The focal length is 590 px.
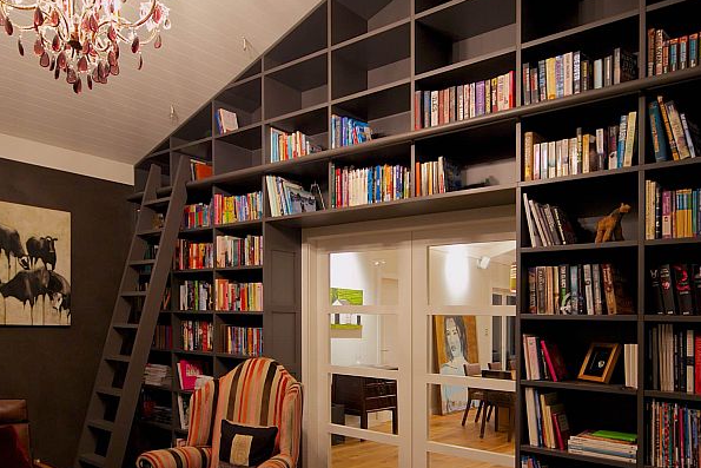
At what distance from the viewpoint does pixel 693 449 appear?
2428 mm

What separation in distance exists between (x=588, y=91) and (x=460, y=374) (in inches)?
71.4

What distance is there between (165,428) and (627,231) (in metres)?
3.81

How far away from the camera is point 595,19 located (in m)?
3.16

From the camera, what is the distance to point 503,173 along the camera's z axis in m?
3.47

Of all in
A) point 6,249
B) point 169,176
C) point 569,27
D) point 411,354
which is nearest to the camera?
point 569,27

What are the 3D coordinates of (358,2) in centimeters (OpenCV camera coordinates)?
(6, -154, 401)

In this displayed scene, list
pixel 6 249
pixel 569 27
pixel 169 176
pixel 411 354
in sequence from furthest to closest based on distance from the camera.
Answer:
1. pixel 169 176
2. pixel 6 249
3. pixel 411 354
4. pixel 569 27

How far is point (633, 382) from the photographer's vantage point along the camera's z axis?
8.57ft

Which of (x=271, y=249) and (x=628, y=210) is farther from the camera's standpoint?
(x=271, y=249)

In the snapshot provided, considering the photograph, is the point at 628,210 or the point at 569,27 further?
the point at 569,27

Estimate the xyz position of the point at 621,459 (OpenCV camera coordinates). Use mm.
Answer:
(1211, 1006, 2606)

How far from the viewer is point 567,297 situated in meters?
2.84

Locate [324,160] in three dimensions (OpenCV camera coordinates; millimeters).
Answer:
(-171, -486, 3987)

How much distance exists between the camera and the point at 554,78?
2.94m

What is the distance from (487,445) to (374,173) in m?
1.77

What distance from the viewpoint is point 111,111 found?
475cm

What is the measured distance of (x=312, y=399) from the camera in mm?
4419

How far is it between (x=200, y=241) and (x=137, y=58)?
1.60m

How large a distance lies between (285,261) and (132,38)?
2.22 meters

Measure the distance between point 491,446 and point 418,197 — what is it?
1.52 m

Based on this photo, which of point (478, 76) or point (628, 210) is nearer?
point (628, 210)

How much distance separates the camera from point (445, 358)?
3.73 m
